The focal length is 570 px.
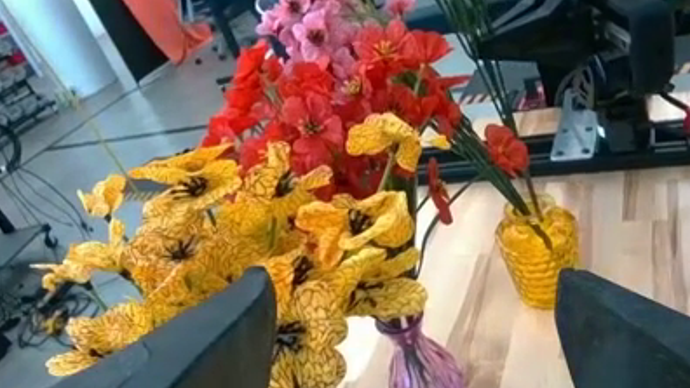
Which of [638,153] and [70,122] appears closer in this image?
[638,153]

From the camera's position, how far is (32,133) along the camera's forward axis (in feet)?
17.366

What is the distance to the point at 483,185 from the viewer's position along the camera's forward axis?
721 millimetres

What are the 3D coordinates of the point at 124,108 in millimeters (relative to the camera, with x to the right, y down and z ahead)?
(-1976, -768, 5147)

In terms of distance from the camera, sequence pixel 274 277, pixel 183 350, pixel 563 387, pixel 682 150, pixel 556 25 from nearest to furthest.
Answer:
pixel 183 350 → pixel 274 277 → pixel 556 25 → pixel 563 387 → pixel 682 150

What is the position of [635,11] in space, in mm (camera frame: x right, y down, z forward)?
(170, -107, 321)

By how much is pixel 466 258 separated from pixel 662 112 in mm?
334

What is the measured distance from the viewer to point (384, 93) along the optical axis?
29.3 centimetres

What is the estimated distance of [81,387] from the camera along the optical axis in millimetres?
64

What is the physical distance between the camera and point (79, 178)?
395.5 centimetres

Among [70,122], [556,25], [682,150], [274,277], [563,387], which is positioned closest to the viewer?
[274,277]

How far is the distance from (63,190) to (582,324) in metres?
4.208

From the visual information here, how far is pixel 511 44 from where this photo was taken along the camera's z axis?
397mm

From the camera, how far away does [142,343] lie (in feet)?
0.246

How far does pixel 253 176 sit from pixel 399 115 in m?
0.144

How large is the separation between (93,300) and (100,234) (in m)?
0.689

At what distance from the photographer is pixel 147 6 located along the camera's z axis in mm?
5320

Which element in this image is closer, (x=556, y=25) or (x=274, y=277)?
(x=274, y=277)

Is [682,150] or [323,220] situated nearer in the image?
[323,220]

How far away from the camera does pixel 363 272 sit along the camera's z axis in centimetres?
15.3

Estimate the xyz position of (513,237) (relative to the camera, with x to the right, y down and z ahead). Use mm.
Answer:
(150, 39, 497)

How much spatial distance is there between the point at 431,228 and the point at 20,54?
589.0 centimetres
